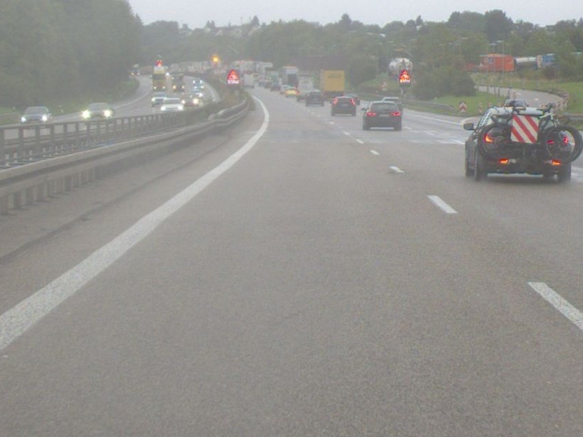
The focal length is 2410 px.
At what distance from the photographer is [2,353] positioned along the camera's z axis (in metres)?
15.3

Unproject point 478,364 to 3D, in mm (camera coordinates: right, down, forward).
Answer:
(1136, 882, 14638)

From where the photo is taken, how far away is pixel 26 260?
2323cm

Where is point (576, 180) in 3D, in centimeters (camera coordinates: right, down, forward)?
(519, -68, 4382)

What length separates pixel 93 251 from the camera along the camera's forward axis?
84.5 feet

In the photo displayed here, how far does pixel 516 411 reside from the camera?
12.4 meters

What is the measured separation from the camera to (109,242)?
2723 cm

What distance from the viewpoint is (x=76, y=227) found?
95.0ft

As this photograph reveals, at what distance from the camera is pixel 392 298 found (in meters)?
19.6

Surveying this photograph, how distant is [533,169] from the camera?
43.5m

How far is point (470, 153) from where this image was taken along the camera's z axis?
144 feet

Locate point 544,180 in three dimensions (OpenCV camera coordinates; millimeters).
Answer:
(4605, -680, 43705)
